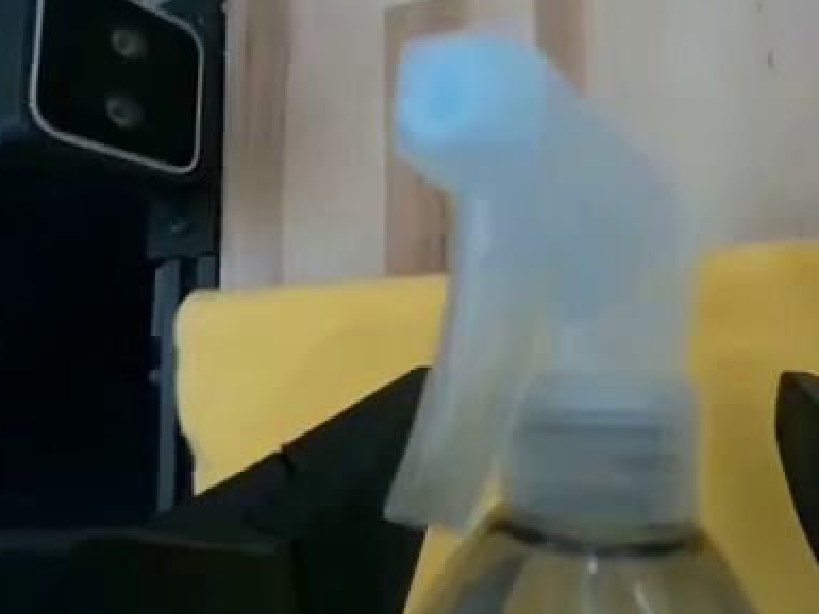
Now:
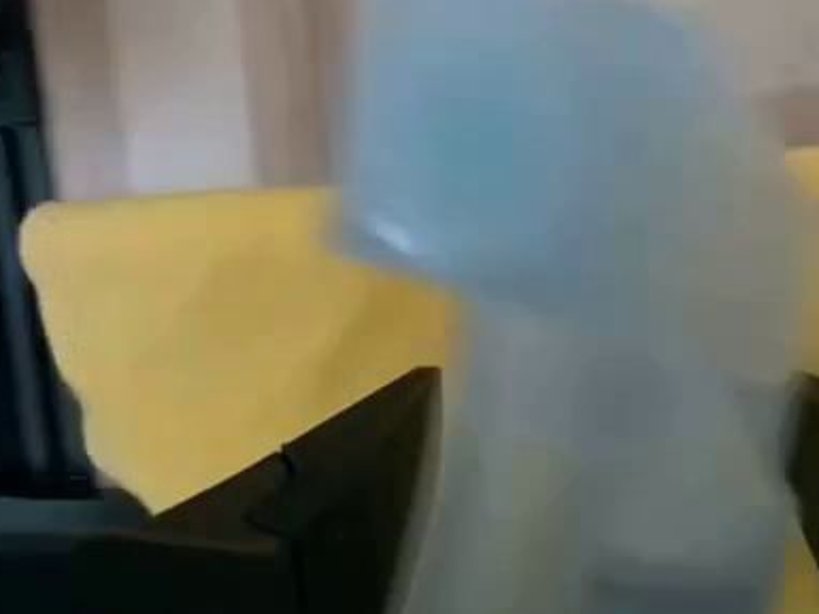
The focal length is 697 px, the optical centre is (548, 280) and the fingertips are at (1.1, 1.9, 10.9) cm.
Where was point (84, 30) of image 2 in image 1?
[260, 181]
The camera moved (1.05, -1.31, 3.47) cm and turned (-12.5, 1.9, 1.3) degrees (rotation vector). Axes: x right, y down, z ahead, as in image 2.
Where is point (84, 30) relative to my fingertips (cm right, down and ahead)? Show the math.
Match in image 1: (260, 181)
Lens distortion: small
Without the rotation = (260, 181) rotated by (12.5, -1.9, -1.3) degrees = (211, 23)
Parallax in x = 211 - 84 = 127 px
Pixels from centre = 211 - 548 = -337 px
Depth = (focal length * move right - pixels from centre * move ahead) / parallax = (697 * 1.05 - (-337) * 3.47) / 127 = (731.85 - (-1169.39)) / 127 = 1901.24 / 127 = 15.0 cm
Right of the camera = (x - centre x) * depth / focal length = (84 - 548) * 15.0 / 697 = -10.0 cm
Down from the camera = (y - centre y) * depth / focal length = (30 - 280) * 15.0 / 697 = -5.4 cm
Offset = (right, down, depth) - fingertips = (-10.0, -5.4, 15.0) - (1.1, 1.9, 10.9) = (-11.1, -7.3, 4.1) cm
Between the fingers? no
